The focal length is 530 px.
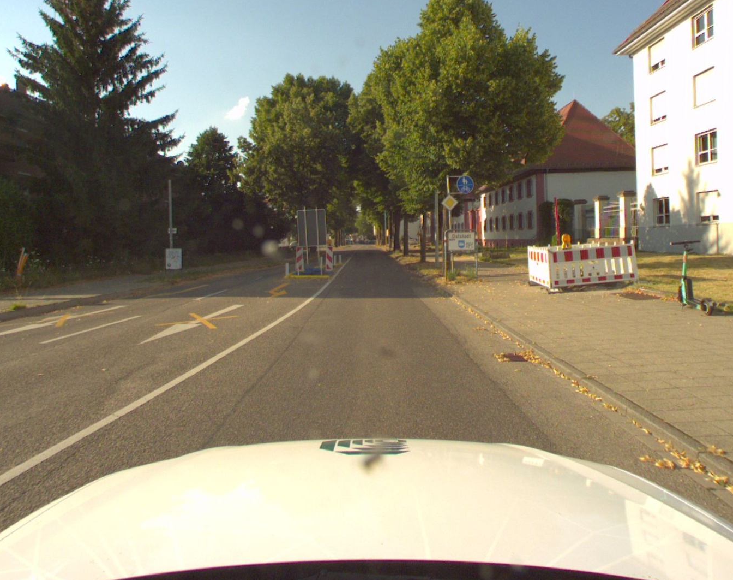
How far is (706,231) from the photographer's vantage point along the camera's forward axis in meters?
24.3

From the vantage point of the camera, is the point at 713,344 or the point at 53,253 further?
the point at 53,253

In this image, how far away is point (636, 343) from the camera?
7318mm

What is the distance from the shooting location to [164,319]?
411 inches

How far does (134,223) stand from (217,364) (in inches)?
967

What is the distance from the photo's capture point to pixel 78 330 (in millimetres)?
9182

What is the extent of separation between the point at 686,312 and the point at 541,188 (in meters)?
39.6

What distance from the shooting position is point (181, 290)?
17.3 metres

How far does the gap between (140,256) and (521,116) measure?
20.4 m

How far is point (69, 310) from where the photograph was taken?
12.7 m

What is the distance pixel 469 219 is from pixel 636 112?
48.8 m

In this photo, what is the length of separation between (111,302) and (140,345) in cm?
731

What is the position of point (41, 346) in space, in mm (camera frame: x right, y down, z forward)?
(-4854, 811, 7895)

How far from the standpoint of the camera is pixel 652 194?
28.6 meters

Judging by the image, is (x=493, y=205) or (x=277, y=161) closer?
(x=277, y=161)

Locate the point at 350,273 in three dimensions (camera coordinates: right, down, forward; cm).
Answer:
(-78, -78, 2393)

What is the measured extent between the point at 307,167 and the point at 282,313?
1220 inches

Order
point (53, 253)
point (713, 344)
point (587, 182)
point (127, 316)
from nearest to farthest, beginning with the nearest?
point (713, 344) → point (127, 316) → point (53, 253) → point (587, 182)

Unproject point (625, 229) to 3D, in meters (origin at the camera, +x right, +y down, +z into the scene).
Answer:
(15.40, -3.62, 31.65)

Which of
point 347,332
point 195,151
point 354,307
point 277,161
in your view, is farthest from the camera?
point 195,151

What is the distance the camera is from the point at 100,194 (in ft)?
85.8

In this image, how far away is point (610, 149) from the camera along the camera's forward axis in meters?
47.4

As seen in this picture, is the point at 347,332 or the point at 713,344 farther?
the point at 347,332
